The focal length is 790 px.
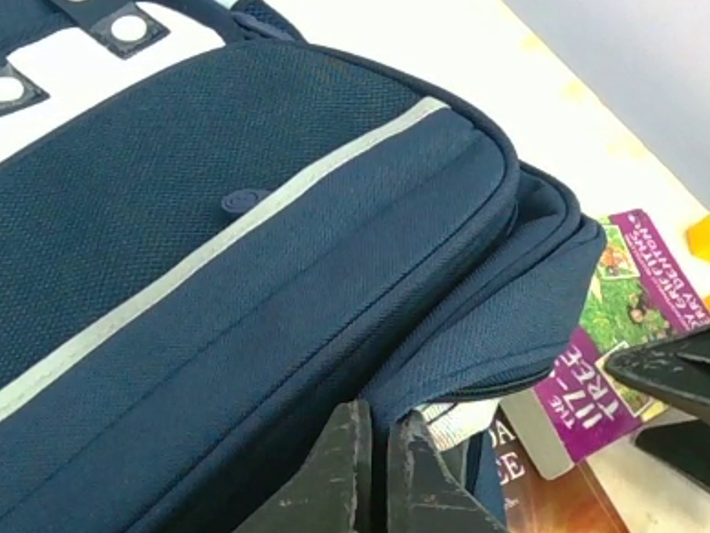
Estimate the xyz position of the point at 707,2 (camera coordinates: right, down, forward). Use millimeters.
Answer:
(280, -208, 633)

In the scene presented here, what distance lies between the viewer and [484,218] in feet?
0.768

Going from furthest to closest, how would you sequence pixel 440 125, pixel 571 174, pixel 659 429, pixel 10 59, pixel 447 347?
pixel 571 174 > pixel 659 429 > pixel 10 59 > pixel 440 125 > pixel 447 347

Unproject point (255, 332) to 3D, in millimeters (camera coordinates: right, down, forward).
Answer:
(-25, 17, 202)

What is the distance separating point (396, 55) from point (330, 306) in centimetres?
39.9

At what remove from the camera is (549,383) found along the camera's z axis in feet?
1.383

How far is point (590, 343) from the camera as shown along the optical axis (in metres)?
0.458

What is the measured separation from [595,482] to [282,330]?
0.295 m

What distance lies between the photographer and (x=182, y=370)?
19.3 centimetres

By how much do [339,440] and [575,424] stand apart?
1.064ft

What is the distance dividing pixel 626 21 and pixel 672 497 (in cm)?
41.1

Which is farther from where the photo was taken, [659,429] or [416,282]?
[659,429]

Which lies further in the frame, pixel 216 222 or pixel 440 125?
pixel 440 125

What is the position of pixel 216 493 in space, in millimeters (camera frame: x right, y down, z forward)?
(-32, 53, 180)

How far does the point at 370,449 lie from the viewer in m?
0.119

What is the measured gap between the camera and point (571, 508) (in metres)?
0.417

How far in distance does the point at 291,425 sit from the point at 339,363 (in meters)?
0.021

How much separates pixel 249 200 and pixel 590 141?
450 millimetres

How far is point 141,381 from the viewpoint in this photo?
7.52 inches

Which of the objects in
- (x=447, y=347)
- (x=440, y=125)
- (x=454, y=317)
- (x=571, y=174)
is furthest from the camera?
(x=571, y=174)

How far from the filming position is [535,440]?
0.417 metres

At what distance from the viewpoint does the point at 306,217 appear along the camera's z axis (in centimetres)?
22.8

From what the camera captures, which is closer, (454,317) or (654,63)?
(454,317)
